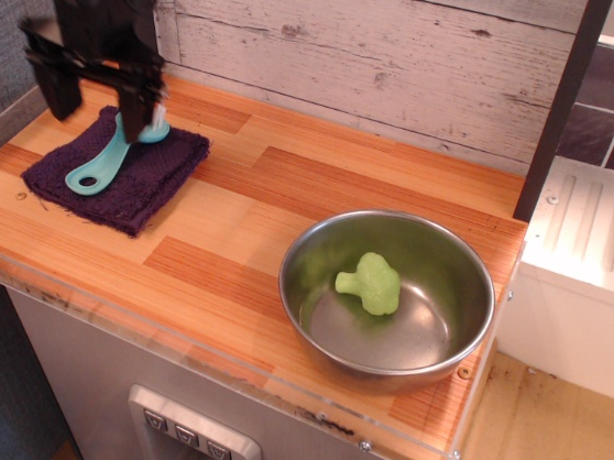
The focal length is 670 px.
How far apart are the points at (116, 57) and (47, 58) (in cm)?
5.7
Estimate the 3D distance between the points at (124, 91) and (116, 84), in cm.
1.7
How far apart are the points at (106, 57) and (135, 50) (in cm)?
1.9
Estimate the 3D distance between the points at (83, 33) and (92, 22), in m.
0.01
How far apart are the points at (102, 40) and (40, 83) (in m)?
0.07
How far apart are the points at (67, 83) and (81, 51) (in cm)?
5.3
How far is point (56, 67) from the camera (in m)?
0.44
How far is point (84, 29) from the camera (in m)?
0.40
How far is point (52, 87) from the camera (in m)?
0.44
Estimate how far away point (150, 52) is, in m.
0.41
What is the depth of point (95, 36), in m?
0.40
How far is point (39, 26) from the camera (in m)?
0.43
